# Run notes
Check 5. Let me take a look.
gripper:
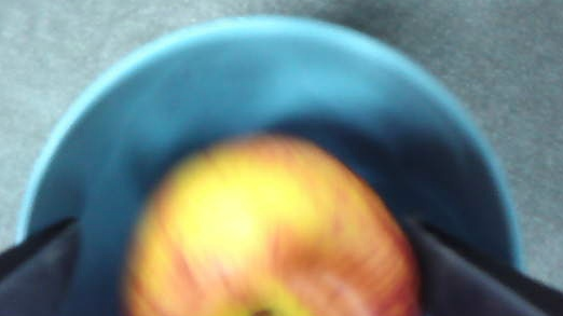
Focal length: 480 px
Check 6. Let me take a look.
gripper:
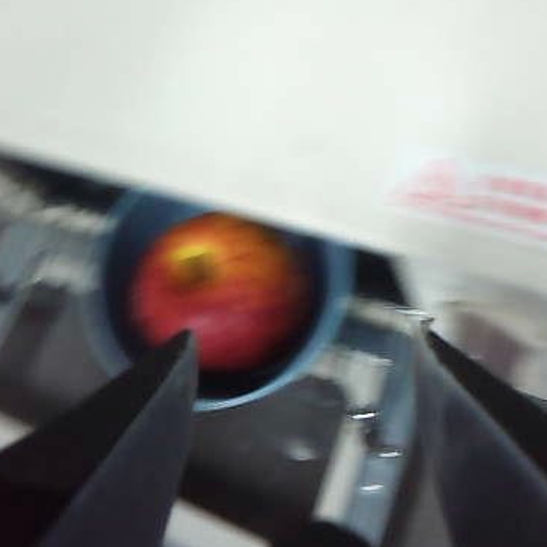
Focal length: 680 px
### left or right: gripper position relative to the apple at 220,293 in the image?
right

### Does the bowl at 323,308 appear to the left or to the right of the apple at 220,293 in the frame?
right

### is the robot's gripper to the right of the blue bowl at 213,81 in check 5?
Yes.

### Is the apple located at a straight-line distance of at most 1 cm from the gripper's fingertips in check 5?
No.

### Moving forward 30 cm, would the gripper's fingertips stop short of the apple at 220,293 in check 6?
No.

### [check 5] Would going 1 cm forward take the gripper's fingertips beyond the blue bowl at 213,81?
No.

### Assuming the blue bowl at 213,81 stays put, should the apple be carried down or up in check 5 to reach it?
up

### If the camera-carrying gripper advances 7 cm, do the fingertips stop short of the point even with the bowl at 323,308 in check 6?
Yes.

